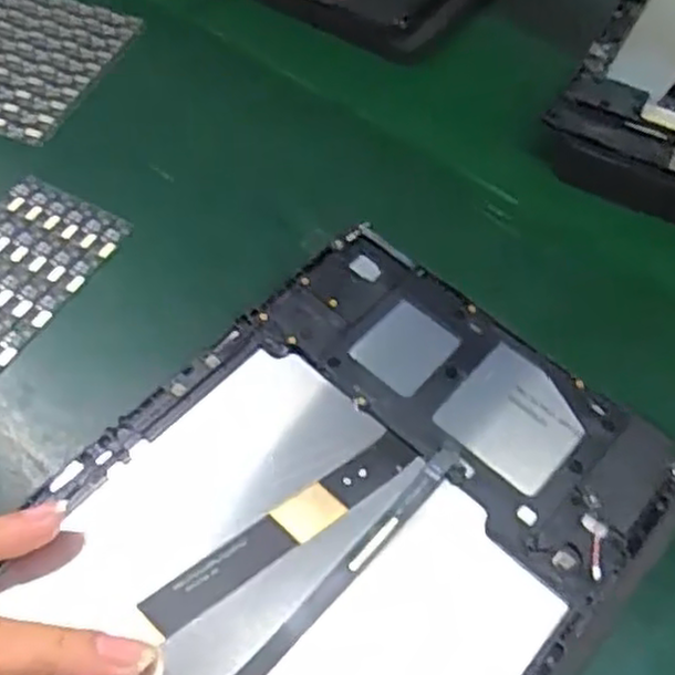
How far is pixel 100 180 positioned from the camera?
0.35 m

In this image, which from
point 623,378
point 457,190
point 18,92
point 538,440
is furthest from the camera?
point 18,92

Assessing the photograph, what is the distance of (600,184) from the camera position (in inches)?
13.77

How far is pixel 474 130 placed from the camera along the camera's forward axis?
0.36 meters

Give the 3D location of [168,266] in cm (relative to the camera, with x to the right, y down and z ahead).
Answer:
(-7.0, -3.0, 33.5)

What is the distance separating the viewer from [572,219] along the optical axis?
34.7 cm

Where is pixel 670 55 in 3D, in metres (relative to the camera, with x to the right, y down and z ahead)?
(0.159, -0.135, 0.374)

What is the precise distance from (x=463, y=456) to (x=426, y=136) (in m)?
0.16

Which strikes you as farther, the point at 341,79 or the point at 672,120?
the point at 341,79

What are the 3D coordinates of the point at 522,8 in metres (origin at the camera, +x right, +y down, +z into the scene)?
(0.110, -0.195, 0.464)

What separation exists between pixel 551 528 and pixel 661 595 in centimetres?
4.2

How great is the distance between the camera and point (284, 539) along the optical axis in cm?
25.0

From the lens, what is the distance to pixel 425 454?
26.3 centimetres

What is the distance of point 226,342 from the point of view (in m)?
0.28

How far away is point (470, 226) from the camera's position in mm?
342

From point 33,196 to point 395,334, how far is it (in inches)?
6.93

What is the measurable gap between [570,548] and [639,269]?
14.3 centimetres

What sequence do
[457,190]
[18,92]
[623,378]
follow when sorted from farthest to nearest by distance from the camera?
[18,92], [457,190], [623,378]

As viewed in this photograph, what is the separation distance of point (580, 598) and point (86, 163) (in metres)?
0.27

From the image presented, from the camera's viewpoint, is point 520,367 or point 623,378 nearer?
point 520,367

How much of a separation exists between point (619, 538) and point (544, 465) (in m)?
0.03

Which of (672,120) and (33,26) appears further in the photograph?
(33,26)

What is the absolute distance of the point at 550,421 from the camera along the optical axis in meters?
0.27
